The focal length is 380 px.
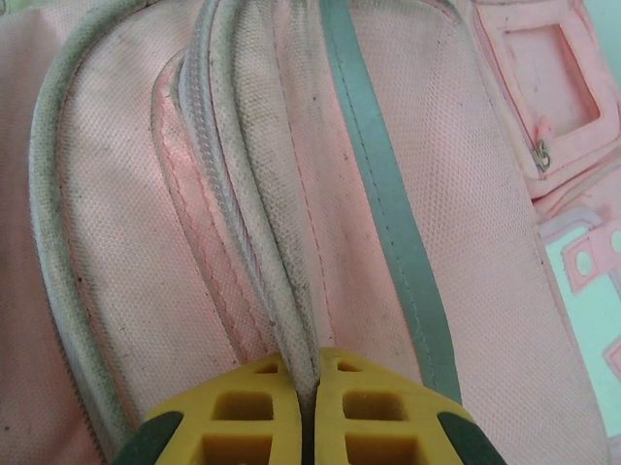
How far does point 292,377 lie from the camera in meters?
0.074

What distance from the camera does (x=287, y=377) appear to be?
0.248 ft

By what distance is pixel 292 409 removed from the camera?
0.064 meters

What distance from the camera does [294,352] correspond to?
0.074m

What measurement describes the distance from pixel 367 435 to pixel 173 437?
3.0 cm

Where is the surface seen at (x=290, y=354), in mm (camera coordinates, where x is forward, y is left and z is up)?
(74, 3, -24)

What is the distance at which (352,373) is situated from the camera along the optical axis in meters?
0.077

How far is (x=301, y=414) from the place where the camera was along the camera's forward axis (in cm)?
6.5

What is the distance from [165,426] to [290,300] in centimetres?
3.0

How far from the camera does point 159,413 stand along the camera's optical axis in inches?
2.49

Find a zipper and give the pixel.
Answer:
[229,206]

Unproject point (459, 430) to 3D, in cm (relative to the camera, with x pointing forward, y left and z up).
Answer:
(5.9, -2.3, -3.1)

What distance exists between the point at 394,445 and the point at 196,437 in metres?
0.031

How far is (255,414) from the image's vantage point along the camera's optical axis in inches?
2.86
